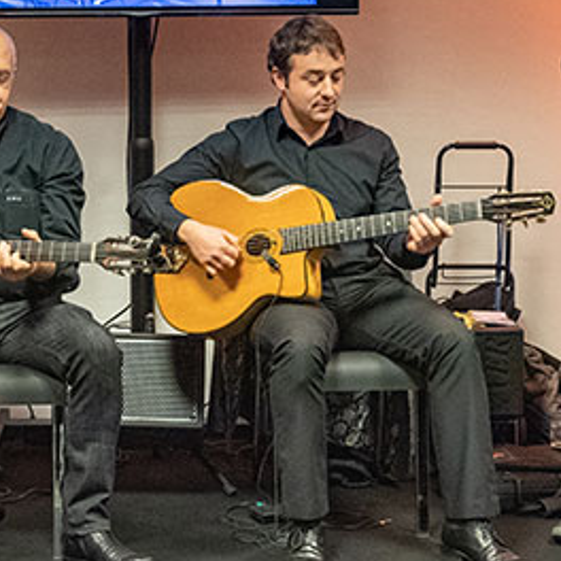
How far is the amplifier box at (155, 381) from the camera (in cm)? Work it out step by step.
Endpoints: (162, 332), (162, 429)
Real size ~ 26.2 cm
Size in the image = 429 - 332 = 97 px
Focal length ~ 1280 px
Distance from the camera = focal length * real size / size in the image = 1280 * 26.2 / 97 = 345.7 cm
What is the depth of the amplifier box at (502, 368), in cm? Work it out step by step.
Endpoints: (497, 326), (508, 420)
Real size ~ 26.4 cm
Size in the image = sqrt((508 - 497)**2 + (420 - 326)**2) = 95 px
Distance from the camera = focal length * real size / size in the image = 1280 * 26.4 / 95 = 355.7 cm
